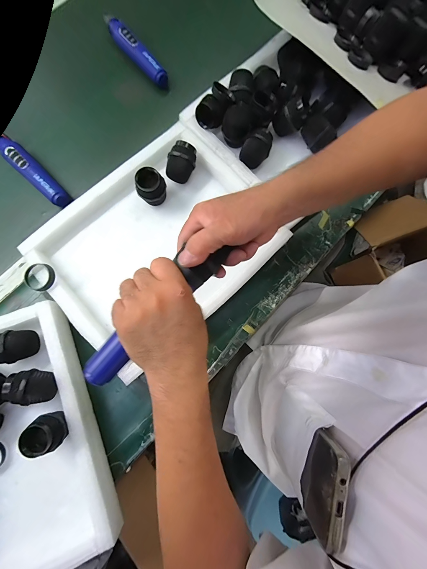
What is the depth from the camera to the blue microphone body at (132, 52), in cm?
49.6
